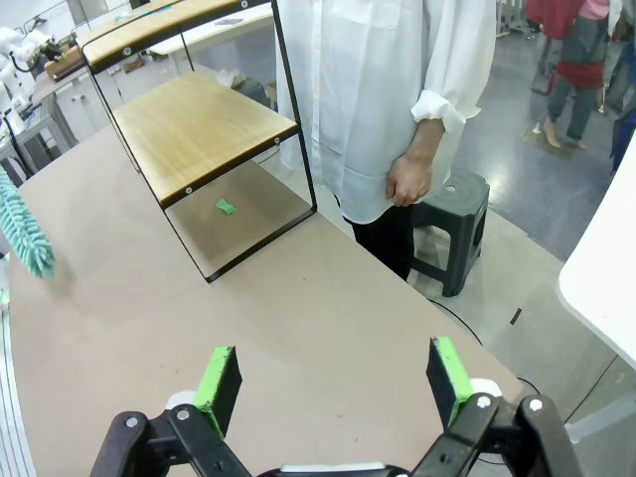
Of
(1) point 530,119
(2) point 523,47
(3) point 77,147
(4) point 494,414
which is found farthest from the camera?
(2) point 523,47

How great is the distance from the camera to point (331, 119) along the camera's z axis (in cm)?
67.6

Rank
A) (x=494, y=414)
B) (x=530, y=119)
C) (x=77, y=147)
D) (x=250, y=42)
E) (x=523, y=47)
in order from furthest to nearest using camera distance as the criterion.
(x=250, y=42), (x=523, y=47), (x=530, y=119), (x=77, y=147), (x=494, y=414)

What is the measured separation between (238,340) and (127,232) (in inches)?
13.40

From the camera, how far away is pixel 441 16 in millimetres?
442

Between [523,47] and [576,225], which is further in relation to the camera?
[523,47]

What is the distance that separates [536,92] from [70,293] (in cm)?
306.9

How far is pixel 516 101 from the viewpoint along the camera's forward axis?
7.222 feet

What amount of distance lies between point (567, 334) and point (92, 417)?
58.23 inches

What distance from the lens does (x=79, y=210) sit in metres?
0.68

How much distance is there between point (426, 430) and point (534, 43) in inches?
171.25

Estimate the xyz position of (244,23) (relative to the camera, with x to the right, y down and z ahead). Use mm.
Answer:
(-378, -1152, 1568)

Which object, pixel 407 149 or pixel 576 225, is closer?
pixel 407 149

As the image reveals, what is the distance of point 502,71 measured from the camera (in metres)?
2.57

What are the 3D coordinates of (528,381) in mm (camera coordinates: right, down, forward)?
(739, 472, 1052)

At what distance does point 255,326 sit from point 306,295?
0.258 feet

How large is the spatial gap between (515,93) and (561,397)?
7.320 ft

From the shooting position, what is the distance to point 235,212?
23.64 inches

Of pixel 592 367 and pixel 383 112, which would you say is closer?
pixel 383 112

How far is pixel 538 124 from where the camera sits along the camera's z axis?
1995 mm

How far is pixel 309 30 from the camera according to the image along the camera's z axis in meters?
0.58

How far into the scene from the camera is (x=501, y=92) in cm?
230.1

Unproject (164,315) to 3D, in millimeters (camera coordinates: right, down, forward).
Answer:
(-223, 99, 479)
